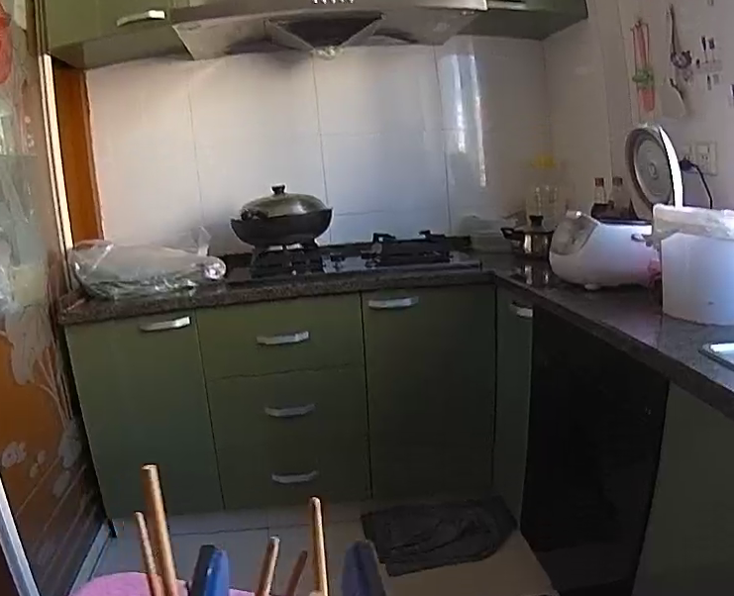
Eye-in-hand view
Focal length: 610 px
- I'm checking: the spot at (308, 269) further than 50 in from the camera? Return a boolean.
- True
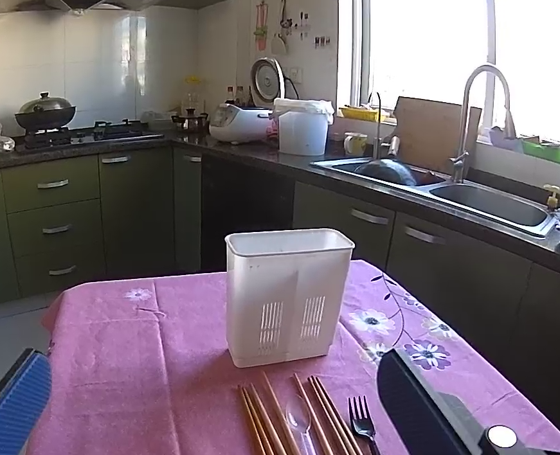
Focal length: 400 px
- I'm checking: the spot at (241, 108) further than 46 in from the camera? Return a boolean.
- True
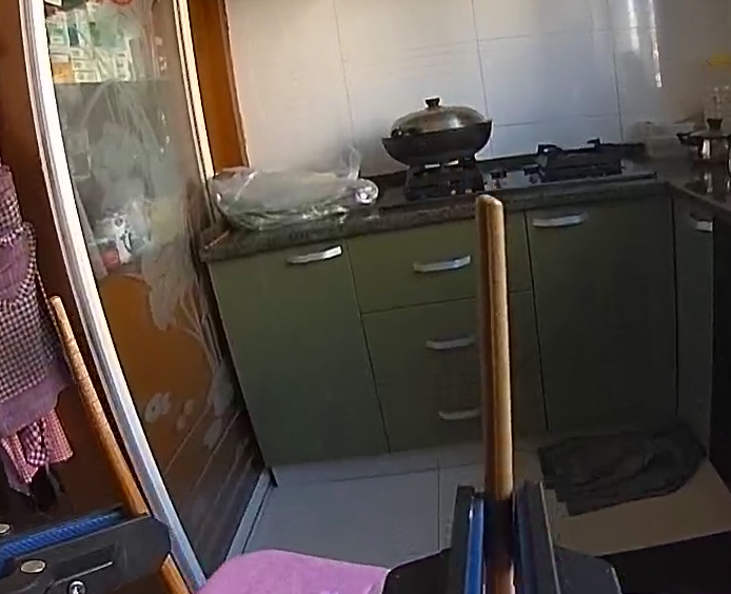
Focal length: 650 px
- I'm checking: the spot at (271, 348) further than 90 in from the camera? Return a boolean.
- False
